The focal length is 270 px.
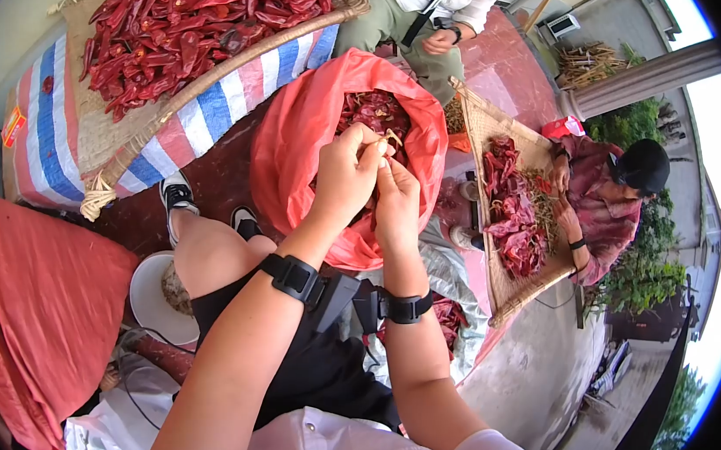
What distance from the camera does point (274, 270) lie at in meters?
0.243

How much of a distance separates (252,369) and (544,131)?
7.297ft

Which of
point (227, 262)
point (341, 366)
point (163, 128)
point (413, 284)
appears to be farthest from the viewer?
point (163, 128)

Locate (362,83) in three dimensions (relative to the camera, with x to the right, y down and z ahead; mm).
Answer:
(8, -367, 626)

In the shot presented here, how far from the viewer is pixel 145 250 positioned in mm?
673

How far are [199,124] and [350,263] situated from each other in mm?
430

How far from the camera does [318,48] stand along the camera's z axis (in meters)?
0.560

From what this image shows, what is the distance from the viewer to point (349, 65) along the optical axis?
1.924 ft

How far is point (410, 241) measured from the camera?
29.9 centimetres

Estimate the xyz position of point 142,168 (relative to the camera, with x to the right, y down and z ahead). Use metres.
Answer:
(-0.438, -0.111, 0.398)

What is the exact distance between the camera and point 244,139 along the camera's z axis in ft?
2.814

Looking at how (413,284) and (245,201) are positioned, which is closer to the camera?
(413,284)

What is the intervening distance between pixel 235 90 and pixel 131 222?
2.067 ft

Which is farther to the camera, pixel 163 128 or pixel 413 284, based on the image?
pixel 163 128

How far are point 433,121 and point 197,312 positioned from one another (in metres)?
0.651

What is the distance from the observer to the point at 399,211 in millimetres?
292

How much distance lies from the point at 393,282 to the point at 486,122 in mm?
597

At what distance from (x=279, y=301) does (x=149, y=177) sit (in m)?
0.450

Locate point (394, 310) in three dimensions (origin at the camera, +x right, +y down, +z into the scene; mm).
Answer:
(42, 105, 314)

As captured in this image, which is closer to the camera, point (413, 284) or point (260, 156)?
point (413, 284)

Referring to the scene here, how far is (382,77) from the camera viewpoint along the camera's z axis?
608 mm

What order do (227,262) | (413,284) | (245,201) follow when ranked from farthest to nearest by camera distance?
(245,201), (413,284), (227,262)

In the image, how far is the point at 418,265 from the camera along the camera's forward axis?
0.985ft
